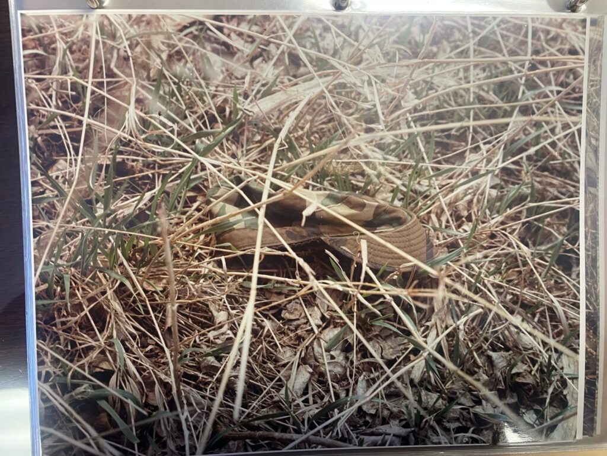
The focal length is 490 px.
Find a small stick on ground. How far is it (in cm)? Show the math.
Pixel: (171, 301)
Endpoints: (161, 202), (179, 403)
Size in pixels = √((179 − 161)² + (403 − 202)²) = 202 px
Real size ≈ 22.2 cm
Distance from the camera = focal length × real size / size in pixels = 490 × 22.2 / 202 = 53.9 cm
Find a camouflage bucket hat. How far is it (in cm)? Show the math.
Pixel: (319, 224)
Endpoints: (206, 202), (430, 240)
Size in pixels = √((430 − 206)² + (240 − 202)²) = 227 px
Real size ≈ 25.1 cm
Distance from the camera = focal length × real size / size in pixels = 490 × 25.1 / 227 = 54.2 cm
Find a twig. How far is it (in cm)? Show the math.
Pixel: (287, 437)
Endpoints: (226, 433), (352, 445)
Size in pixels = √((352 − 226)² + (445 − 433)²) = 127 px
Real size ≈ 14.3 cm
Distance from the camera = focal length × real size / size in pixels = 490 × 14.3 / 127 = 55.2 cm
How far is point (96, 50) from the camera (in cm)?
53.9
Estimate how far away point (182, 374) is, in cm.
54.6
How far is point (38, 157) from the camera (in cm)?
54.2
